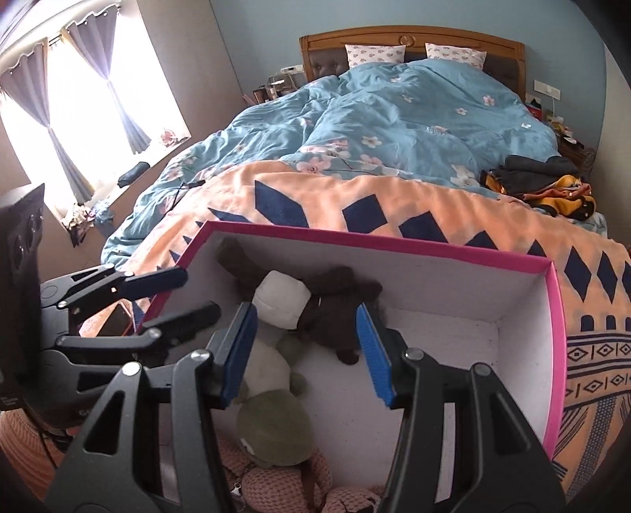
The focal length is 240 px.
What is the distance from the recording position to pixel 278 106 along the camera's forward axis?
122.1 centimetres

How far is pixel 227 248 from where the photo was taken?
0.22 metres

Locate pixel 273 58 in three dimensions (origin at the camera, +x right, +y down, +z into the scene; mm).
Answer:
(-322, -1838, 1822)

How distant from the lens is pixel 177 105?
5.729ft

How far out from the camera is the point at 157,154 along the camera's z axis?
6.128 ft

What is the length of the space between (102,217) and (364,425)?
85.28 inches

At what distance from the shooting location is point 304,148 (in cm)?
57.5

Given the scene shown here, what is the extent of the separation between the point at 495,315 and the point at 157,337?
0.26 m

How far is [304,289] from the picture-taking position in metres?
0.20

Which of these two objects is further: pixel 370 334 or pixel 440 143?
pixel 440 143

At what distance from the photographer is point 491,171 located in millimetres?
456

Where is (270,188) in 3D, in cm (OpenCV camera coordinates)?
(-6.7, -11.1, 43.9)

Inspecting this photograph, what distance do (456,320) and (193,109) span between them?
254.6 cm

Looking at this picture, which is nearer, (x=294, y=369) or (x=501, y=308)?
(x=501, y=308)

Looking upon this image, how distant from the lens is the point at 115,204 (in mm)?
1550

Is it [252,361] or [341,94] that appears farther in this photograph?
[341,94]

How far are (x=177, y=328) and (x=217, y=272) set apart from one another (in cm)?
11.9

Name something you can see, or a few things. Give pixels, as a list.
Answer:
- pink knitted toy (276, 481)
